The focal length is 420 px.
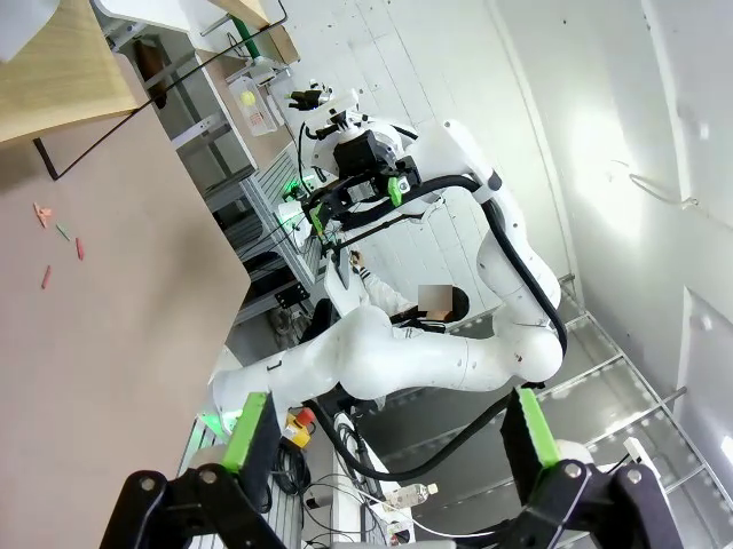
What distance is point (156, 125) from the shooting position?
2.443 ft

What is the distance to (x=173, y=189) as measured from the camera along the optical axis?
733mm

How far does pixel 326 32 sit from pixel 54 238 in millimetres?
2985

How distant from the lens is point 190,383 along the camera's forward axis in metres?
0.567

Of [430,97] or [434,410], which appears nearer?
[430,97]

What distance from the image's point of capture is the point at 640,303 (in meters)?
2.659

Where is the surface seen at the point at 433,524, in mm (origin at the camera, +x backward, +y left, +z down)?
(-2294, -419, 1540)

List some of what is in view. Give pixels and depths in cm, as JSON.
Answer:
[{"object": "shelf board", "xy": [53, 70], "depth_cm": 26.0}]

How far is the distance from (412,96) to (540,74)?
3.310 feet

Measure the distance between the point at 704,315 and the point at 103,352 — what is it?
107.40 inches

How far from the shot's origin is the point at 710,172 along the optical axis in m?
1.431

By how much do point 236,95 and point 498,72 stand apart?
2.230 metres

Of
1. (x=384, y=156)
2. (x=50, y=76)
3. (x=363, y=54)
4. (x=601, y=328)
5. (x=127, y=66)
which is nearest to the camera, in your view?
(x=50, y=76)

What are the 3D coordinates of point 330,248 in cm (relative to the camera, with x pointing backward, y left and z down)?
(-231.2, 20.5, -17.9)

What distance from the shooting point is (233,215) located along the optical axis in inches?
97.09

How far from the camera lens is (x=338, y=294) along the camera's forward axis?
201.9 cm

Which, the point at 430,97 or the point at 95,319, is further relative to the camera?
the point at 430,97

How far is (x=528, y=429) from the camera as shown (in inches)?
4.37
